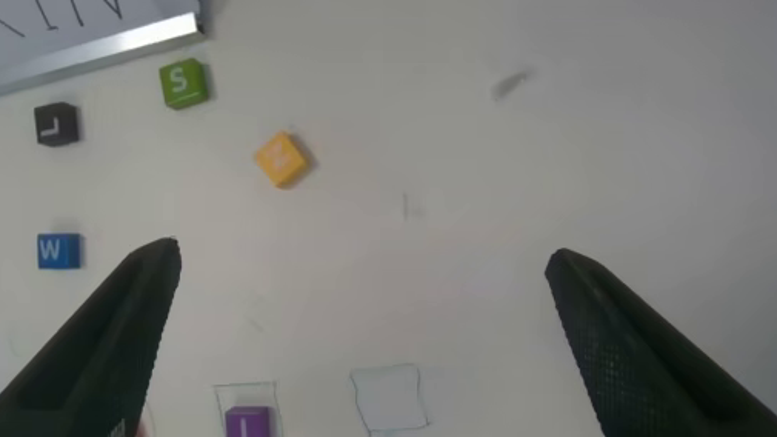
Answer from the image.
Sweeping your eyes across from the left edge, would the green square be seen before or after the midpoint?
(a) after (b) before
b
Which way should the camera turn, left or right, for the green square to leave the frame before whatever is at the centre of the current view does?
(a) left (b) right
b
